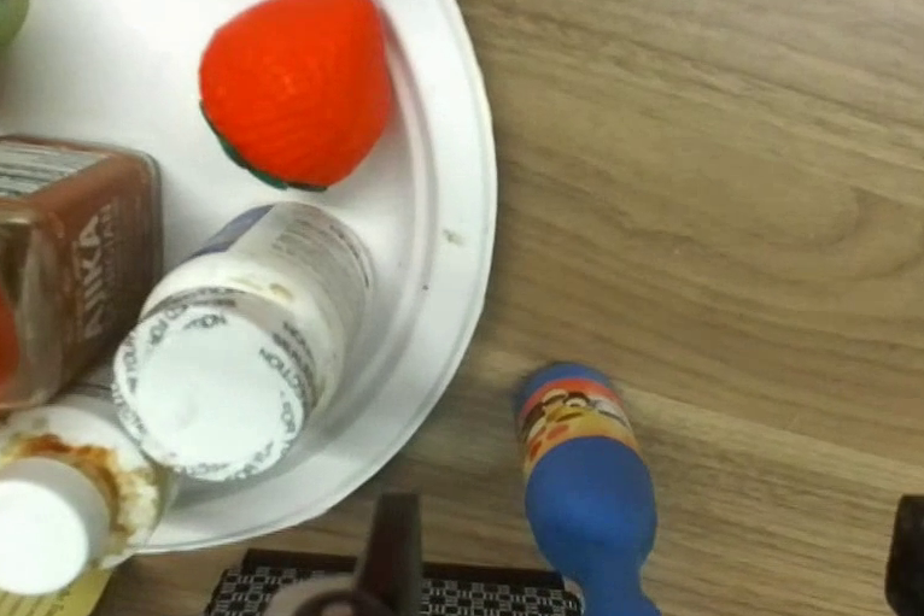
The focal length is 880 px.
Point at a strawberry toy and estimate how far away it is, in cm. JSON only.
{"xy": [296, 91], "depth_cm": 19.3}
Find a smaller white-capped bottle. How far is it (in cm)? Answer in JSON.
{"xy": [33, 524], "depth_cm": 17.8}
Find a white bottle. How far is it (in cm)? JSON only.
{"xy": [210, 386], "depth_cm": 17.8}
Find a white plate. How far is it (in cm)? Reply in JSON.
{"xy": [457, 205], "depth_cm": 23.2}
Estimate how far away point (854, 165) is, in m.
0.25
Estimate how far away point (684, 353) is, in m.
0.27
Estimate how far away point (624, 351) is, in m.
0.27
